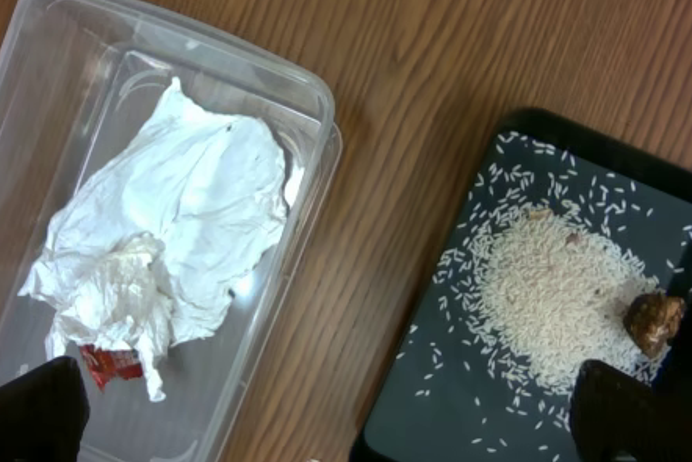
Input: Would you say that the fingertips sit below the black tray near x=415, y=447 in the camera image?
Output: No
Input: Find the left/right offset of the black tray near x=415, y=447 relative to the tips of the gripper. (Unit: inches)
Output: 2.5 inches to the right
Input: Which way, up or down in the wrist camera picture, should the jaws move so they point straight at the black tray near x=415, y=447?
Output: Down
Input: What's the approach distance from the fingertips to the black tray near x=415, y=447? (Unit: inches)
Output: 7.3 inches
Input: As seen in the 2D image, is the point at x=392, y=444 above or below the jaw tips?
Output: Below
